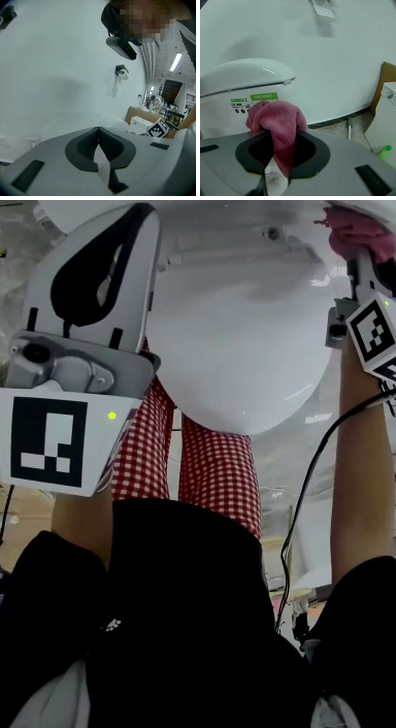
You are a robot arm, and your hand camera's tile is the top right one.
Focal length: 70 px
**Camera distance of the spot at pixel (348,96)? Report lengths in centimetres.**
55.8

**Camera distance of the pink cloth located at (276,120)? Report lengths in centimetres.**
8.4

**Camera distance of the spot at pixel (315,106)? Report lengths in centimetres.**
53.5

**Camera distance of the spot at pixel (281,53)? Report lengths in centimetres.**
31.3

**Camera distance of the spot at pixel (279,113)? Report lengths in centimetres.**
8.9

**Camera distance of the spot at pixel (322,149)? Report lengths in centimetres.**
5.3

